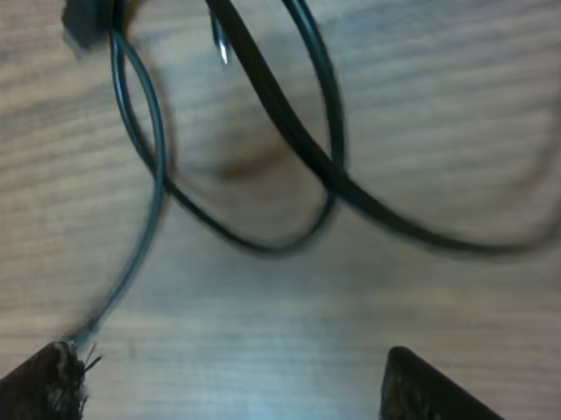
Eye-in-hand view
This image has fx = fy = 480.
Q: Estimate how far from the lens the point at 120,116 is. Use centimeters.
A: 19.7 centimeters or so.
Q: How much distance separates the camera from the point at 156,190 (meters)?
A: Somewhere near 0.204 meters.
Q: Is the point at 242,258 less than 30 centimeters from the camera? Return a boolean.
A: True
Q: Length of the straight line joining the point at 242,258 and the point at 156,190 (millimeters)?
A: My estimate is 48 millimeters.
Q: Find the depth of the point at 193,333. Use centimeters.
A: The depth is 21.9 centimeters.
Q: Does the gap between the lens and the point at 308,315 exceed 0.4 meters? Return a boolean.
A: False
